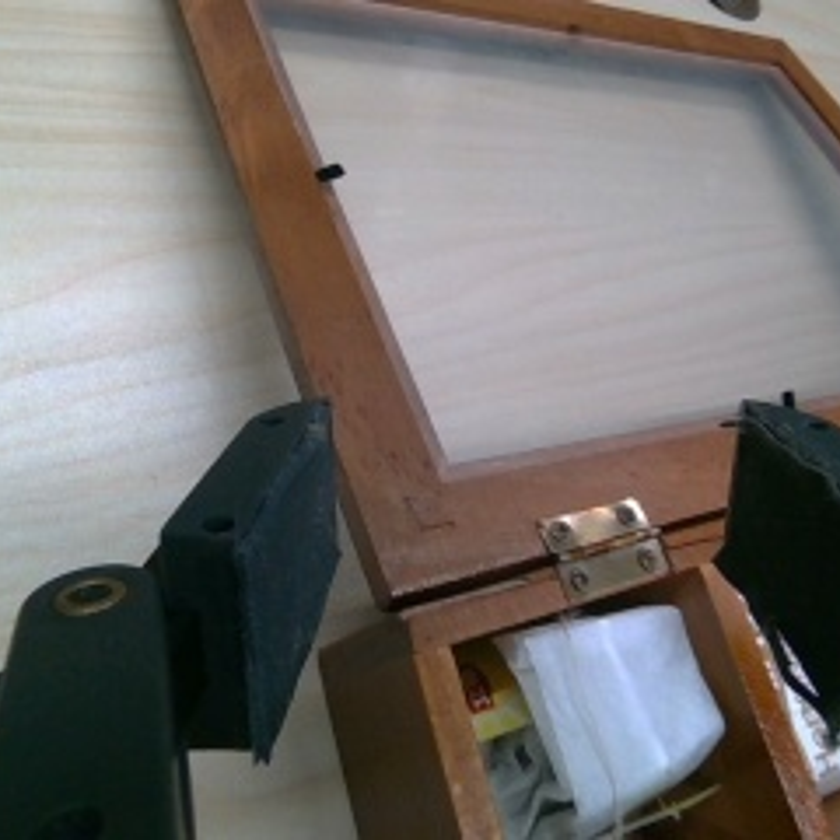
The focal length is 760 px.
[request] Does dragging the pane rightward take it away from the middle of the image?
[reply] Yes.
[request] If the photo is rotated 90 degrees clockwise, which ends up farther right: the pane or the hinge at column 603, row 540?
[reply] The pane.
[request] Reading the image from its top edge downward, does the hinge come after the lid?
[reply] Yes.
